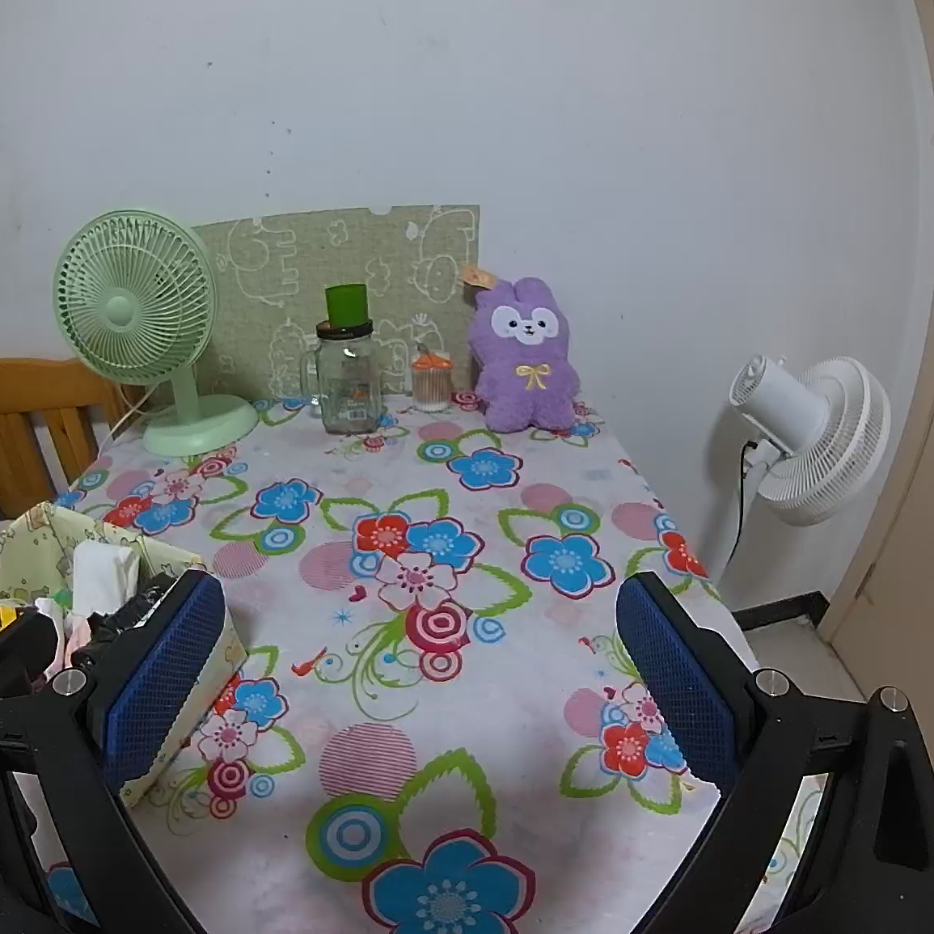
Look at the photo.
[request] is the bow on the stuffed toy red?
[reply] no, the bow on the stuffed toy is yellow.
[request] Distance of the white floor fan located at (x=804, y=433) from the lens? (in cm) Digits only.
[reply] 59.0
[request] I need the width of the purple plush rabbit located at (x=526, y=358). (in cm) Digits only.
[reply] 12.5
[request] From the camera, how far is the purple plush rabbit located at (x=526, y=358)? (in cm) Digits only.
[reply] 61.8
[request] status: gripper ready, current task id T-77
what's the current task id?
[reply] the current task id is T-77.
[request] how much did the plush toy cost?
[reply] i can't tell its price from a photo.
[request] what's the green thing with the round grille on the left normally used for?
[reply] blowing air to cool people
